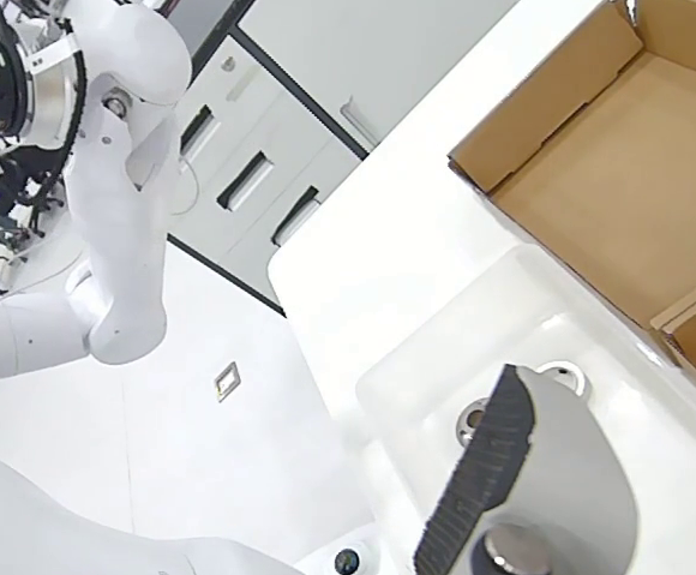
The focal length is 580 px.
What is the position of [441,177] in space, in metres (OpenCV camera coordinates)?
(0.107, -0.138, 0.799)

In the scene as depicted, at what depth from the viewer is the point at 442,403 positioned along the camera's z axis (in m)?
0.613

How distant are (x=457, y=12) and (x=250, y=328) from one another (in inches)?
54.89

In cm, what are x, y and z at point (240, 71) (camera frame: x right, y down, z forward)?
(-17.6, -33.6, 93.7)

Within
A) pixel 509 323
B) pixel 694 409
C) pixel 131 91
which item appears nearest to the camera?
pixel 131 91

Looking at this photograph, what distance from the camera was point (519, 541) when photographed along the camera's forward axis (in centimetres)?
7.6

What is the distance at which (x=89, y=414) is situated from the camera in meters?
2.799

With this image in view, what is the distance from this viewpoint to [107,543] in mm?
463

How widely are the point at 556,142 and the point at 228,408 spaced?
5.414 ft

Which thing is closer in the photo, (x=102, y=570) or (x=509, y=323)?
(x=102, y=570)

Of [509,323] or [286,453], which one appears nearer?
[509,323]

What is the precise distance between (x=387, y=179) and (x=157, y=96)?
0.491 metres

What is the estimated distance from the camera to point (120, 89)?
0.406 metres

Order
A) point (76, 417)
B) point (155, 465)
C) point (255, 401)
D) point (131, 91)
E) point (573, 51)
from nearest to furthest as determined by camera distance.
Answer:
point (131, 91)
point (573, 51)
point (255, 401)
point (155, 465)
point (76, 417)

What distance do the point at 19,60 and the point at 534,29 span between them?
672 millimetres

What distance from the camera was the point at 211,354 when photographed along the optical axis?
2332 millimetres

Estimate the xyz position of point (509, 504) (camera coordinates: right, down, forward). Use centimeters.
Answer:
(2.2, 3.0, 8.1)

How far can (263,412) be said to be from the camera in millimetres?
1941

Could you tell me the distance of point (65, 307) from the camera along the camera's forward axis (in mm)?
588

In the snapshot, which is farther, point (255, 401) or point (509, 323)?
point (255, 401)

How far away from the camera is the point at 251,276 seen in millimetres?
1165

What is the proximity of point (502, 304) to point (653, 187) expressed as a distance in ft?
0.552

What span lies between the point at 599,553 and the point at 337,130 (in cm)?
104.3
